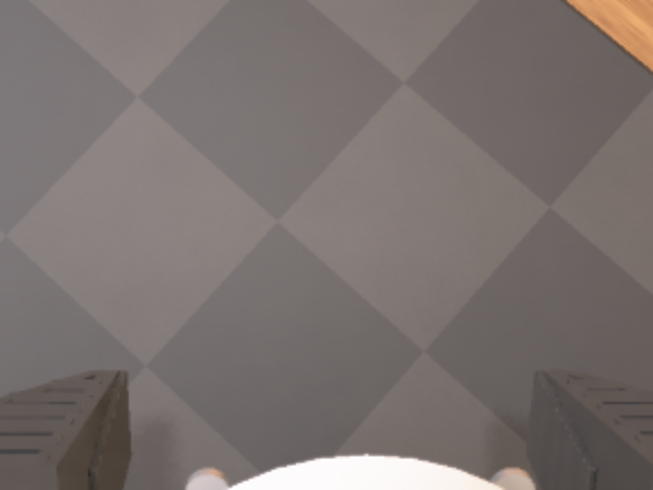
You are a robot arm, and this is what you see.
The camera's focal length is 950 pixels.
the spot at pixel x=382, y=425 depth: 8.3 inches
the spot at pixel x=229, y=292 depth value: 8.4 inches
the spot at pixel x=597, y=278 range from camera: 8.6 inches
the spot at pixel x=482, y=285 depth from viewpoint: 8.5 inches
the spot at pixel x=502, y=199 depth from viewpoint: 8.6 inches
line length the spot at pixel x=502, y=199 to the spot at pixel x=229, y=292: 2.6 inches
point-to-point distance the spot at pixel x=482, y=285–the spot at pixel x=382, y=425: 1.5 inches
